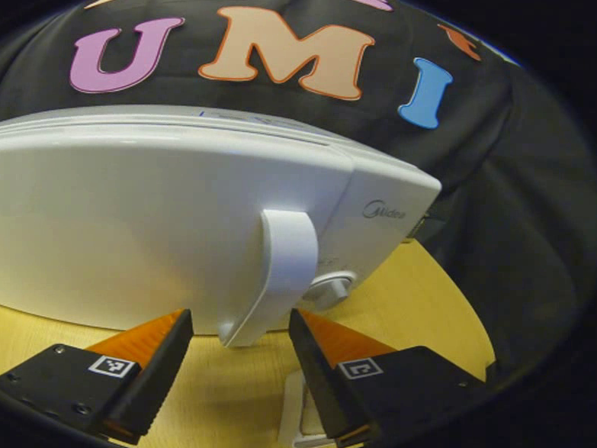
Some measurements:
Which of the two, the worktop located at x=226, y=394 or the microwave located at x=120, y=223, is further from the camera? the worktop
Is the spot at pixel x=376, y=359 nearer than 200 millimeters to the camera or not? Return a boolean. true
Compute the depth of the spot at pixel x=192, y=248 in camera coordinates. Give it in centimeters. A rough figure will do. 12 centimeters
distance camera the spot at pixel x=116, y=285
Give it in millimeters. 124 millimeters
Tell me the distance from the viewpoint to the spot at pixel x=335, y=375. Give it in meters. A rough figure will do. 0.08 meters
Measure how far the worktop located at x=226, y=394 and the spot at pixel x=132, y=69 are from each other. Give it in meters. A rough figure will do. 0.66 meters
